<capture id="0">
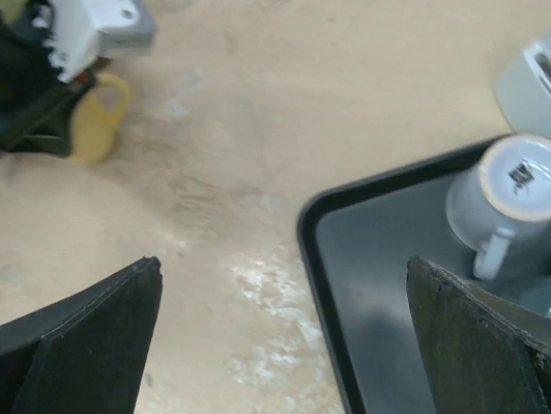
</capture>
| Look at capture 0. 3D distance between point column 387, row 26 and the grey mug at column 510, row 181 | 23.4 cm |
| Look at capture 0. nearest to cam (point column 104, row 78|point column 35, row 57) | point column 35, row 57 |
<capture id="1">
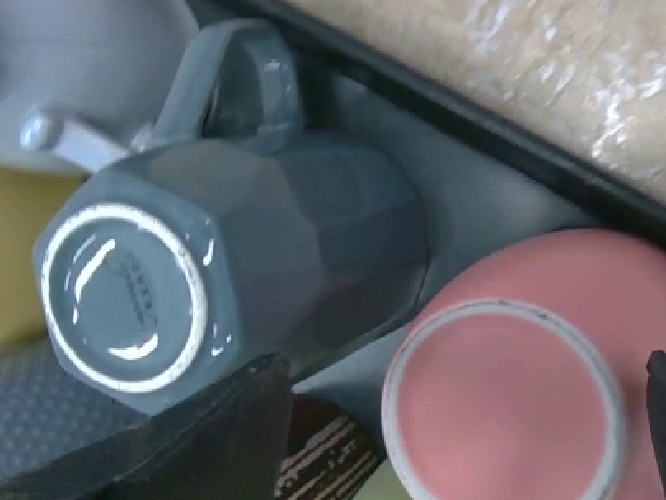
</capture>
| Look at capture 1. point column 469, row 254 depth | 25.9 cm |
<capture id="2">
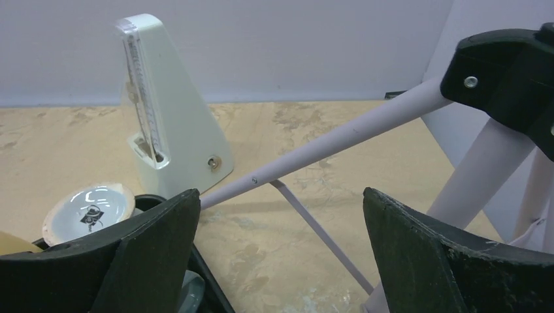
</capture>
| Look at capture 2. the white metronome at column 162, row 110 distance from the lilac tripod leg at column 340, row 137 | 20.1 cm |
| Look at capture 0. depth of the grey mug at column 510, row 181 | 32.7 cm |
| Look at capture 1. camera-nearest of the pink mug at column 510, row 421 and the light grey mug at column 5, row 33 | the pink mug |
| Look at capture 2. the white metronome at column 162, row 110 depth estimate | 28.2 cm |
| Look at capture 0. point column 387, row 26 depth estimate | 47.6 cm |
